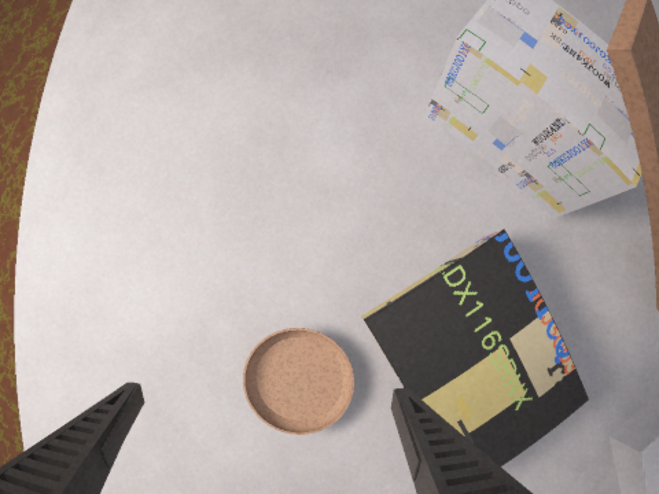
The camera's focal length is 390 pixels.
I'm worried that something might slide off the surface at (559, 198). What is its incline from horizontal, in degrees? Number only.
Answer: 90
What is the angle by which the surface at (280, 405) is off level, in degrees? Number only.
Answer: 1
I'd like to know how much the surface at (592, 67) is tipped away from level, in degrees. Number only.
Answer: 0
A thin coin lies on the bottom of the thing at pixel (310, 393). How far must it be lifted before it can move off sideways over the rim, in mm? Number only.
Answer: 7
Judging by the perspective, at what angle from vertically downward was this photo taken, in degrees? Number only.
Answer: 6
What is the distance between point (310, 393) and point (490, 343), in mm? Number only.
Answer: 92
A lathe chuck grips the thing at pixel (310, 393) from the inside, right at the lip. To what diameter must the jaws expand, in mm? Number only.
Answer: 54
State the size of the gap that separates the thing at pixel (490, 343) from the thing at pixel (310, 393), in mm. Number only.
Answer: 16
